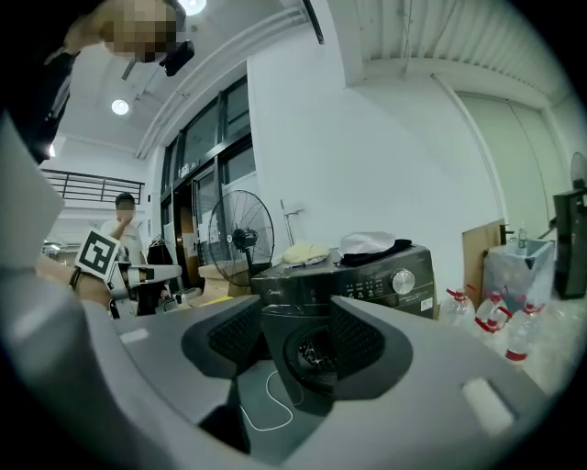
The estimated distance from the surface at (x=318, y=184) to the surface at (x=219, y=246) is 1.7 m.
The estimated distance from the surface at (x=354, y=141) to the surface at (x=372, y=170) is 0.3 m.
The estimated distance from the surface at (x=268, y=184) to the surface at (x=224, y=117) is 2.2 m.
In this image, the depth of the surface at (x=224, y=117) is roughly 2.1 m.
Comparing the surface at (x=262, y=155) with the surface at (x=318, y=184), the nearer to the camera is the surface at (x=318, y=184).
